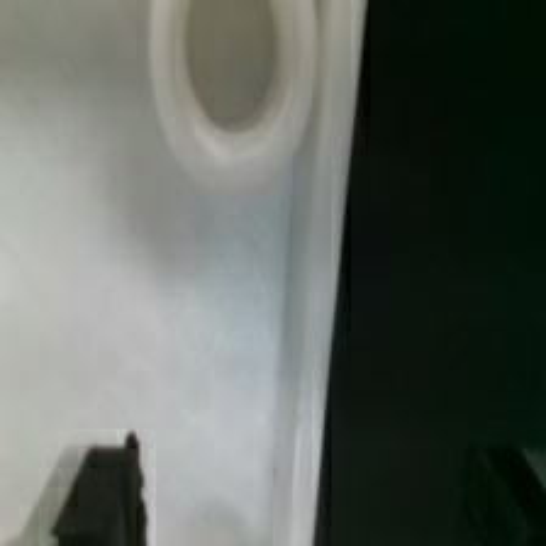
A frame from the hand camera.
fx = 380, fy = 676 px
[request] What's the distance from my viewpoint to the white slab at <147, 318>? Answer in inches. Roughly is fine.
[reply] Around 4 inches
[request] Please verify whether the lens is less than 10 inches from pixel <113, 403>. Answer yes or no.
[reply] Yes
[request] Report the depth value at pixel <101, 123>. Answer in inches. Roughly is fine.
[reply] Around 4 inches
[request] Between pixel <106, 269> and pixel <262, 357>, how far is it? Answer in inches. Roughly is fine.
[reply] Around 2 inches
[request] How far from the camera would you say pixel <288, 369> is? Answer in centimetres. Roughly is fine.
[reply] Around 12 centimetres
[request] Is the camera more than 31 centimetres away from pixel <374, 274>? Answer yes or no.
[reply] No
